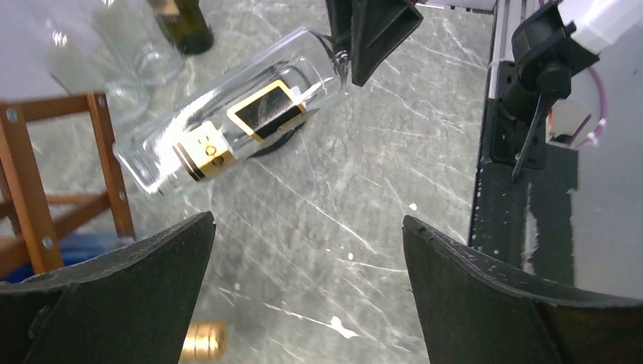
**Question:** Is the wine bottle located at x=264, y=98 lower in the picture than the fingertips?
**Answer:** no

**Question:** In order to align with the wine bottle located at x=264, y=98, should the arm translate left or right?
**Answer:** left

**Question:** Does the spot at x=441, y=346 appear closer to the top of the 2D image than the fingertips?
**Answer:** no

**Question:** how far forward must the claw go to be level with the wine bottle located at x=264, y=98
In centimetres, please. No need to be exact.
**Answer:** about 14cm

